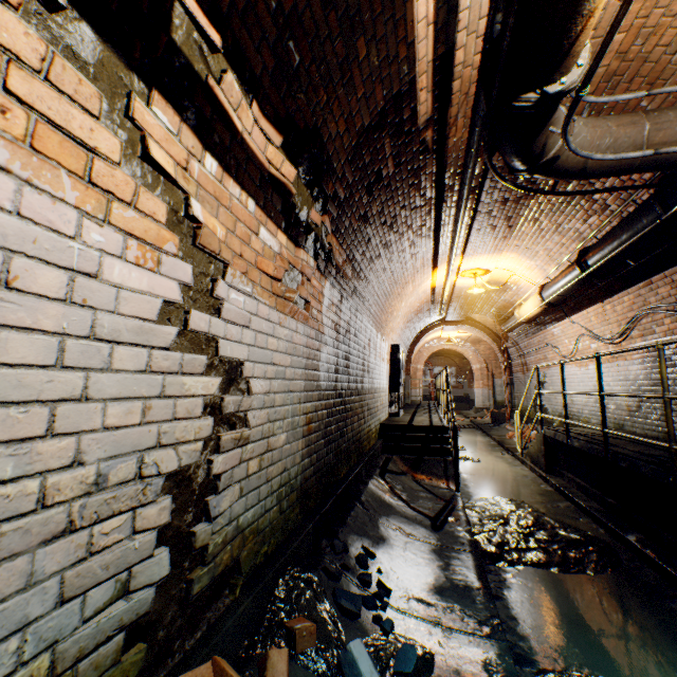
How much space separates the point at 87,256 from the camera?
39.9 inches

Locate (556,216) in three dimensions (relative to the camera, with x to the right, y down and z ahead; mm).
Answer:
(3743, -2094, 5801)

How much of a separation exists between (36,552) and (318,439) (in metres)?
2.41

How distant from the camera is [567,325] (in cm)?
842

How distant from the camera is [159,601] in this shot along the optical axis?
1.27 meters

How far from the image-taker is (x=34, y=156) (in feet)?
2.87

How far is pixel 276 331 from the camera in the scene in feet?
7.52

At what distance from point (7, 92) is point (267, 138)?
4.39ft

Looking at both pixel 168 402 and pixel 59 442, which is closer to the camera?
pixel 59 442

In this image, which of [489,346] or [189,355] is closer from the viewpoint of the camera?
[189,355]

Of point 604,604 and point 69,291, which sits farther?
point 604,604

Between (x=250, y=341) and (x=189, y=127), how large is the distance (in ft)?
3.45

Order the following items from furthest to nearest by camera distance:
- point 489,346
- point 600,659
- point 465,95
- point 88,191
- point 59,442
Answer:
1. point 489,346
2. point 465,95
3. point 600,659
4. point 88,191
5. point 59,442

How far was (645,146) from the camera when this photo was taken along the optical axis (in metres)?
2.65

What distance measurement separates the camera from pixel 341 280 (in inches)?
152

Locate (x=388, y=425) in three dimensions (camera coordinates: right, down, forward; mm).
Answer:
(1066, 1851, 7180)

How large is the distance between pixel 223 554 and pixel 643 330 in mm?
7052

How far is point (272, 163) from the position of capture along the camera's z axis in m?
2.06

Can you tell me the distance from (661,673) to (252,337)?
131 inches

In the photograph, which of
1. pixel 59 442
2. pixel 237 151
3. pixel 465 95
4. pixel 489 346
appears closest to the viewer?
pixel 59 442

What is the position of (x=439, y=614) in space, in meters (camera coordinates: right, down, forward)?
(0.73, 1.99, 2.45)

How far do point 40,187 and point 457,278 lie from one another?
948cm

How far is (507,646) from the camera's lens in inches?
85.9
